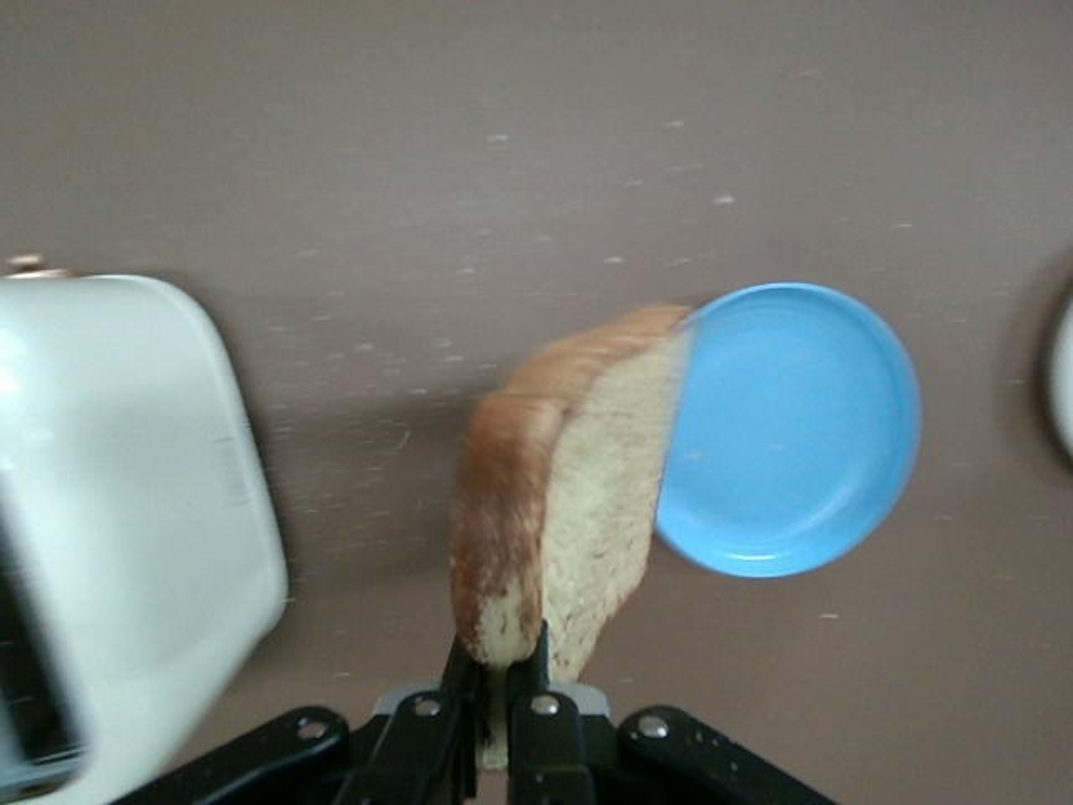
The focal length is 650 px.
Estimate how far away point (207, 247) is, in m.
0.38
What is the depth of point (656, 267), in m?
0.42
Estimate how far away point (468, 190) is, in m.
0.39
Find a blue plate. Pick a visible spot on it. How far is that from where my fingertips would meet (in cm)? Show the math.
Where the fingertips would meet: at (501, 655), depth ≈ 16.4 cm
Blue plate: at (795, 436), depth ≈ 44.3 cm
Forward = object depth - fingertip depth = 44.3 - 16.4 = 27.9 cm
Right of the fingertips ≈ 18.4 cm
Down from the fingertips ≈ -4.4 cm
Straight-line distance = sqrt(forward^2 + right^2 + down^2) = sqrt(27.9^2 + 18.4^2 + (-4.4)^2) = 33.7 cm
